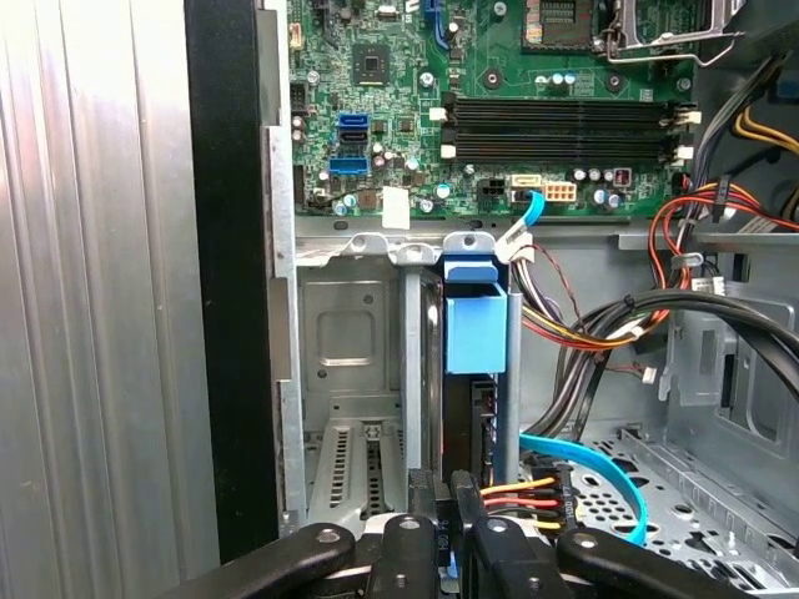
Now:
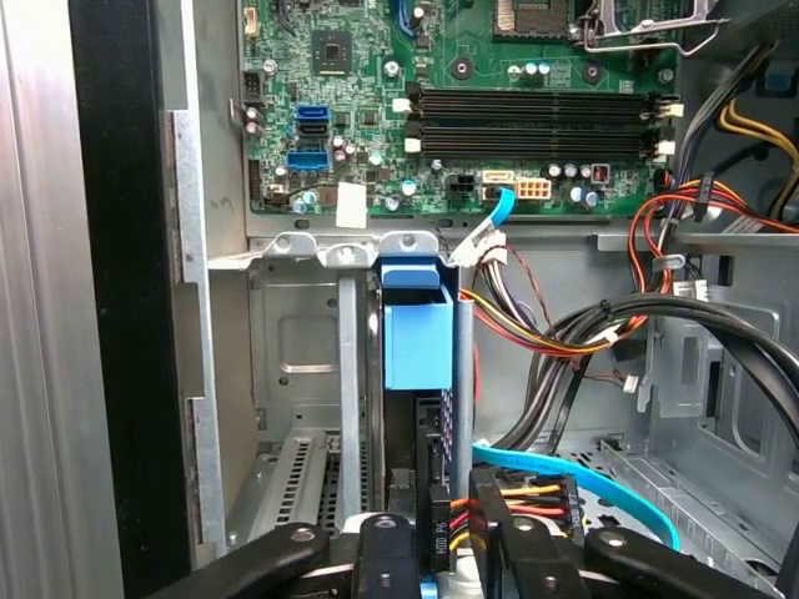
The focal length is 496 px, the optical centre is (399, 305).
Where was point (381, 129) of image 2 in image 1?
[416, 136]
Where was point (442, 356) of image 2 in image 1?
[497, 343]
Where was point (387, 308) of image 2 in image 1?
[449, 301]
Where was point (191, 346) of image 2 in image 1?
[280, 334]
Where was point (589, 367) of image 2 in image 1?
[610, 360]
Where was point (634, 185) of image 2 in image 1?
[654, 187]
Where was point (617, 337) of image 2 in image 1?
[642, 331]
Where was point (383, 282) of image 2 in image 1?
[447, 277]
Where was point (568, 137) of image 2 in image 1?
[592, 143]
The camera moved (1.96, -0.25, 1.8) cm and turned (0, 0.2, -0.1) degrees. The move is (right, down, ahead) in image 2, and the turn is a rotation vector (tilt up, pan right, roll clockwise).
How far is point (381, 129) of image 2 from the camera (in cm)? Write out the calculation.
Match in image 1: (416, 136)
Lens distortion: small
Without the rotation = (416, 136) rotated by (0, -0.2, 0.1) degrees = (415, 136)
Parallax in x = 415 − 381 = 34 px
Pixels from centre = 415 − 399 = 16 px
Depth = (focal length × move right − pixels from centre × move ahead) ÷ parallax = (496 × 1.96 − 16 × 1.8) ÷ 34 = (972.16 − 28.8) ÷ 34 = 943.36 ÷ 34 = 27.7 cm
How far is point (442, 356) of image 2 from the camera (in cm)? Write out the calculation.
Match in image 1: (497, 343)
Lens distortion: small
Without the rotation = (497, 343) rotated by (0, -0.2, 0.1) degrees = (495, 343)
Parallax in x = 495 − 442 = 53 px
Pixels from centre = 495 − 399 = 96 px
Depth = (focal length × move right − pixels from centre × move ahead) ÷ parallax = (496 × 1.96 − 96 × 1.8) ÷ 53 = (972.16 − 172.8) ÷ 53 = 799.36 ÷ 53 = 15.1 cm
